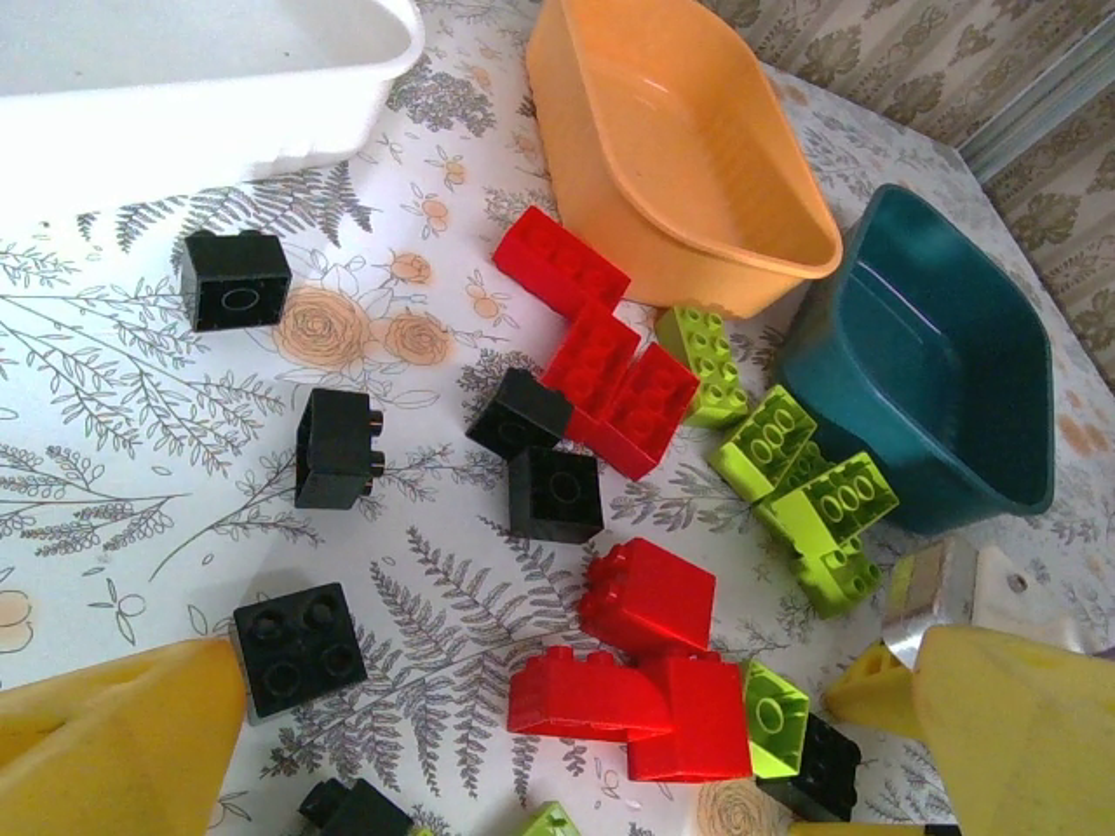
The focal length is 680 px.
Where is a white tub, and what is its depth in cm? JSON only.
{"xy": [136, 100], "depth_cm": 20.7}
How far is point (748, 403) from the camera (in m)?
0.382
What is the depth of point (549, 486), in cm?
26.2
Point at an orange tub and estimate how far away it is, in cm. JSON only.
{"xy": [680, 169], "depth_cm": 46.6}
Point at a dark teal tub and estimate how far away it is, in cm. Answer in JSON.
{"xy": [915, 356], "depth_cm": 49.9}
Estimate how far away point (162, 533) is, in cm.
21.2
